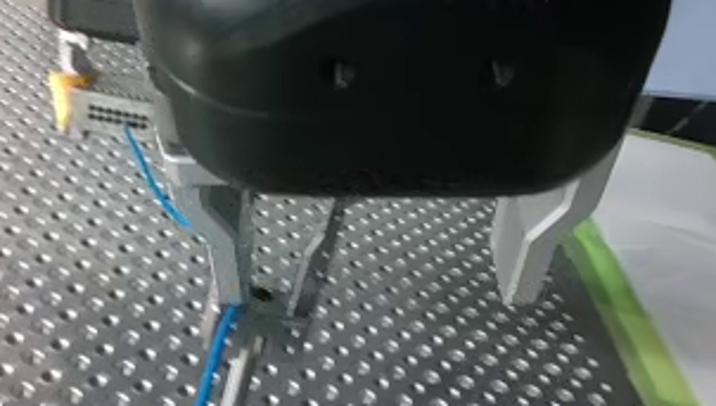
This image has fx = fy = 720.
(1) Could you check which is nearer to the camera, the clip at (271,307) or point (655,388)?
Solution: the clip at (271,307)
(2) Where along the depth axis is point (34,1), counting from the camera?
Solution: about 0.651 meters
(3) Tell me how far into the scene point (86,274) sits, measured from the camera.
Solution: about 0.375 meters
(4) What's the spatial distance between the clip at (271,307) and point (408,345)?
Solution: about 0.208 meters
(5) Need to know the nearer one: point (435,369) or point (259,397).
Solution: point (259,397)
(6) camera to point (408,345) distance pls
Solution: about 0.404 meters
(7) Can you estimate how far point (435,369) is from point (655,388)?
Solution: about 0.145 meters
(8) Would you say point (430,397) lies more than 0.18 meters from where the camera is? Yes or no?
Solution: yes
